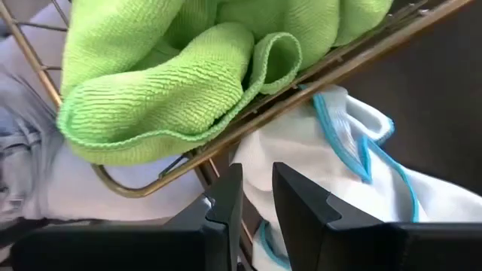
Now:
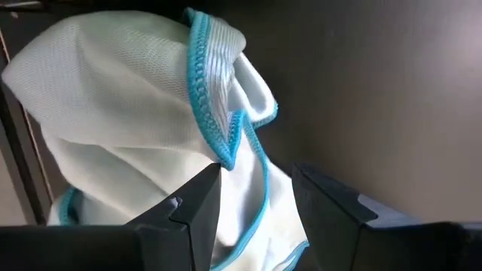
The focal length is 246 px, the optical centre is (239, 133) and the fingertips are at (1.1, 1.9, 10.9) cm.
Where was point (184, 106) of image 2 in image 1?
[324, 150]
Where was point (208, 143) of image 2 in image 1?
[349, 168]
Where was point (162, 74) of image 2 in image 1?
[308, 137]
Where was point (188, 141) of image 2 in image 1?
[332, 171]
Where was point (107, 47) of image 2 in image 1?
[275, 135]
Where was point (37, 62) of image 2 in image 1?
[243, 153]
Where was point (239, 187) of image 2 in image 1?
[385, 195]
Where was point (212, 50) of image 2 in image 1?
[333, 115]
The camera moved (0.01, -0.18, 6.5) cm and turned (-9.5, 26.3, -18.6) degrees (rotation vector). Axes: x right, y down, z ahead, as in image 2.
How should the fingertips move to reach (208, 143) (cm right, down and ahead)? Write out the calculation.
Match in image 1: (349, 168)
Lens distortion: small, but the point shifts too little to triangulate reliably
Estimated depth ≈ 10.6 cm
Right of the camera = (x − centre x) × depth / focal length = (208 − 239) × 10.6 / 246 = -1.3 cm
Down from the camera = (y − centre y) × depth / focal length = (143 − 133) × 10.6 / 246 = 0.4 cm
From the fingertips = (right, down, depth) − fingertips = (-1.3, 0.4, 10.6) − (1.1, 1.9, 10.9) = (-2.4, -1.5, -0.3) cm
Between the fingers? maybe
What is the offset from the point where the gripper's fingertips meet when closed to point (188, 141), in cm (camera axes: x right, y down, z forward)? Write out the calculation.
Match in image 1: (332, 171)
Lens distortion: small
Corrected for the turn = (332, 171) rotated by (9.5, -26.3, 18.6) degrees = (207, 137)
Disparity in x = 207 − 188 = 19 px
Pixels from centre = 207 − 239 = -32 px
Depth = (focal length × move right − pixels from centre × move ahead) / disparity = (246 × 0.01 − (-32) × 6.5) / 19 = (2.46 − (-208)) / 19 = 210.46 / 19 = 11.1 cm
Right of the camera = (x − centre x) × depth / focal length = (188 − 239) × 11.1 / 246 = -2.3 cm
Down from the camera = (y − centre y) × depth / focal length = (141 − 133) × 11.1 / 246 = 0.4 cm
From the fingertips = (right, down, depth) − fingertips = (-2.3, 0.4, 11.1) − (1.1, 1.9, 10.9) = (-3.4, -1.5, 0.2) cm
Between the fingers? maybe
